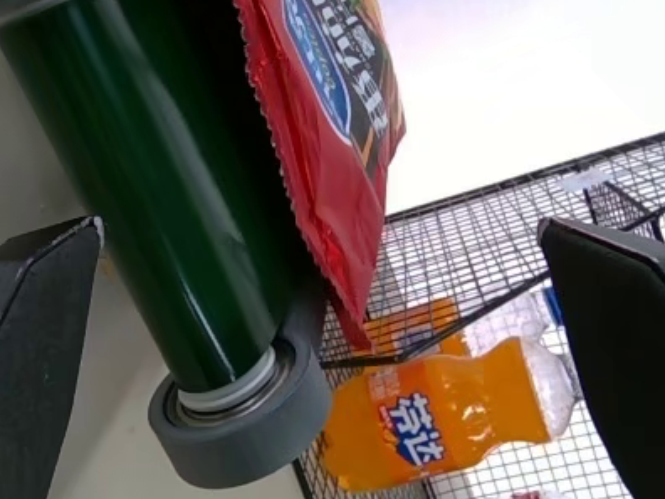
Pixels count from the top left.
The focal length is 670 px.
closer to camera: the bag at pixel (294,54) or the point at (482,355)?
the bag at pixel (294,54)
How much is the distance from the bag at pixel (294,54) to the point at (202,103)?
about 2 cm
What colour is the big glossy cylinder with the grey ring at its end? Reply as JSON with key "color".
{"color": "dark green"}
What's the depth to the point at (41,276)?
about 8 cm
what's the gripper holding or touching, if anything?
Maybe the shiny red packet, contact isn't clear
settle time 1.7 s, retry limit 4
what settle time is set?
1.7 s
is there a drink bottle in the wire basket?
Yes, there is
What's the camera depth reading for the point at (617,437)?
about 9 cm
